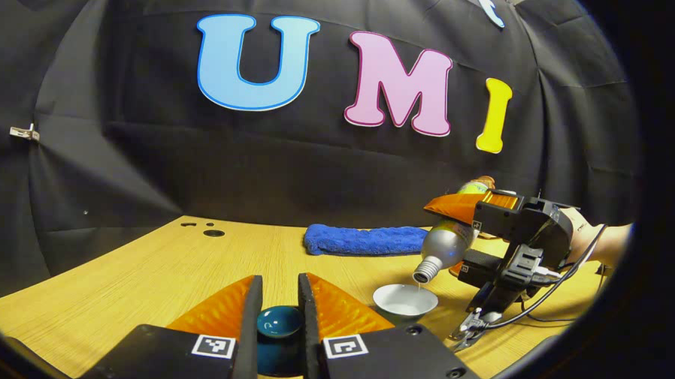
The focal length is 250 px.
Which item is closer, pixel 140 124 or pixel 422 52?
pixel 140 124

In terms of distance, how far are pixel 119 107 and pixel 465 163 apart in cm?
108.2

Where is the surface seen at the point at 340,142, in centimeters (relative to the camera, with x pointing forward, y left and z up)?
(61.4, -0.9, 13.9)

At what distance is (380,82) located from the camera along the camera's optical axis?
0.59 metres

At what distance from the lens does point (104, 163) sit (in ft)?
1.32

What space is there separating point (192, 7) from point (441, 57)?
787mm

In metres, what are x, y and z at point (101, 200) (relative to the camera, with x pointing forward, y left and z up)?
(0.408, 0.626, -0.062)

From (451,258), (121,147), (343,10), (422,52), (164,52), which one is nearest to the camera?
(451,258)

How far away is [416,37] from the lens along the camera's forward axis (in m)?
0.59

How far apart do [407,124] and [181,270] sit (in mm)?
668

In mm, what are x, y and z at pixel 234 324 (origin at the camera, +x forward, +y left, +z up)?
(77, 37, -65)

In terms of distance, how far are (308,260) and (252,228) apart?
23.6 cm

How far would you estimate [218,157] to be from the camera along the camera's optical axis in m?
0.54

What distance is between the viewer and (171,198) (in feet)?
1.80

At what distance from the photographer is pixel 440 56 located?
24.29 inches

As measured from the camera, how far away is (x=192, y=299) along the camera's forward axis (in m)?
0.23

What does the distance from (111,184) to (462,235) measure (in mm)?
765

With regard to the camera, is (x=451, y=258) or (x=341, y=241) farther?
(x=341, y=241)

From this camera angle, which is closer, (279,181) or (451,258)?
(451,258)

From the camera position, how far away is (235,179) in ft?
1.90

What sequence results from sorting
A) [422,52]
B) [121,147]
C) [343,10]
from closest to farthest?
1. [121,147]
2. [343,10]
3. [422,52]

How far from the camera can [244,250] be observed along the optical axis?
0.45 m

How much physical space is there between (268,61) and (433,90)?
49.2 cm
